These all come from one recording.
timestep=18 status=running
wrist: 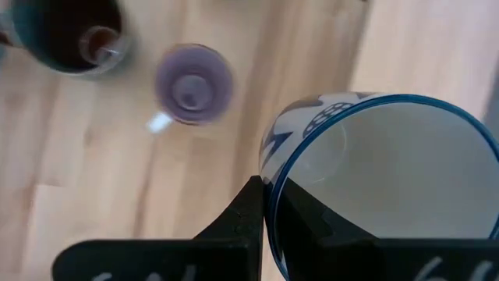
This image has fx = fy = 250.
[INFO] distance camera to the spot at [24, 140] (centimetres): 32
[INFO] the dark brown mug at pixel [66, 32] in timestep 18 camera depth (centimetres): 30
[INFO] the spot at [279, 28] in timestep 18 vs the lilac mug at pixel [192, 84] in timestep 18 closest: lilac mug at pixel [192, 84] in timestep 18
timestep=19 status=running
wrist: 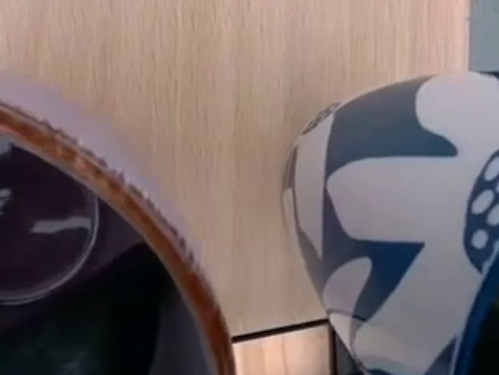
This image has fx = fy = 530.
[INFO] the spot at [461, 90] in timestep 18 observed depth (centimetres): 31
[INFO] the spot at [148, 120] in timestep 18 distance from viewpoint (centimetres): 36
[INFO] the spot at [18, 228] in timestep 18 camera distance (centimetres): 33
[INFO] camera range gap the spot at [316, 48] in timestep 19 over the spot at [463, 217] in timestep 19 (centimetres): 9
